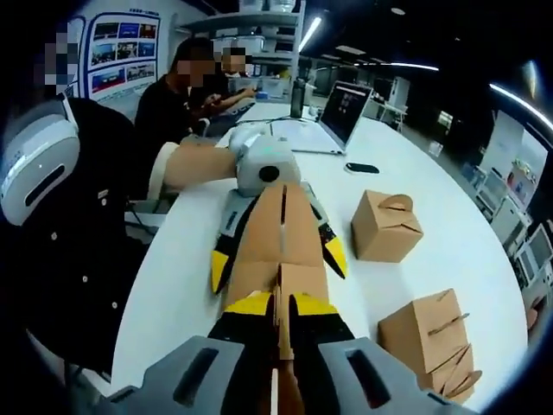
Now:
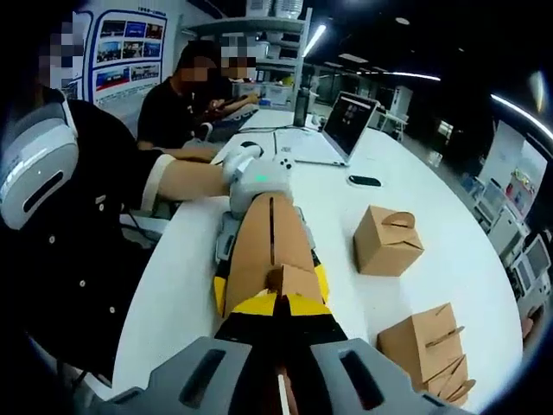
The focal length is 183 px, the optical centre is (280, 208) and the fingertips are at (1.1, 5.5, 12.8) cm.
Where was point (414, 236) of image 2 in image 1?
[412, 219]
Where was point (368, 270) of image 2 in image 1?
[367, 256]
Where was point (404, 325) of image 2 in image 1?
[405, 312]
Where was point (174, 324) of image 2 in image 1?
[172, 316]
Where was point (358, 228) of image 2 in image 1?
[355, 214]
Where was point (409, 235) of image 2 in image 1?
[407, 218]
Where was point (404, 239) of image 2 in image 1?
[402, 222]
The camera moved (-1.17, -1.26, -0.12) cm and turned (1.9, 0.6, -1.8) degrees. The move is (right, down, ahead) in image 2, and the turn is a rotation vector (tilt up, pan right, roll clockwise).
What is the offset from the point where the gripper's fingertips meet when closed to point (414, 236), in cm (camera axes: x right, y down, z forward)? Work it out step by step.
In image 1: (412, 219)
Lens distortion: too large to triangulate
Depth by eye ≈ 24.7 cm
Right of the camera ≈ 22.7 cm
Down from the camera ≈ 4.8 cm
Offset = (right, down, depth) − fingertips = (22.7, 4.8, 24.7) − (1.1, 5.5, 12.8) = (21.6, -0.7, 11.9) cm
Is that point where the fingertips would close? no
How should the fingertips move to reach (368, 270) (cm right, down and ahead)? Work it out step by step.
In image 1: (367, 256)
Lens distortion: too large to triangulate
Depth by eye ≈ 27.4 cm
Right of the camera ≈ 15.0 cm
Down from the camera ≈ 10.6 cm
Offset = (right, down, depth) − fingertips = (15.0, 10.6, 27.4) − (1.1, 5.5, 12.8) = (13.9, 5.1, 14.6) cm
Is that point where the fingertips would close? no
